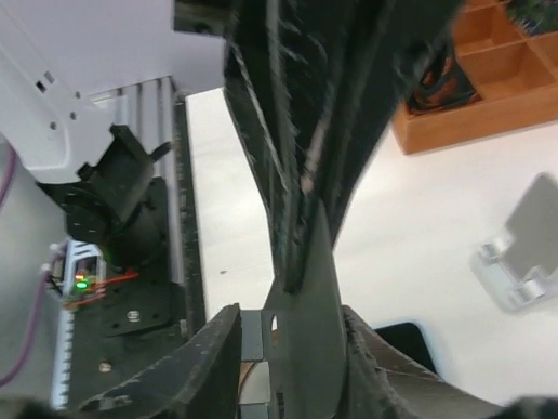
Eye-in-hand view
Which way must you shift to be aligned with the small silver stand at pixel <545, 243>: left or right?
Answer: right
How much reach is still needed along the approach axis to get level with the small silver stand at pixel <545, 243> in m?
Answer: about 0.164 m
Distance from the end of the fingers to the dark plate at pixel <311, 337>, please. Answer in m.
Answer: about 0.012 m
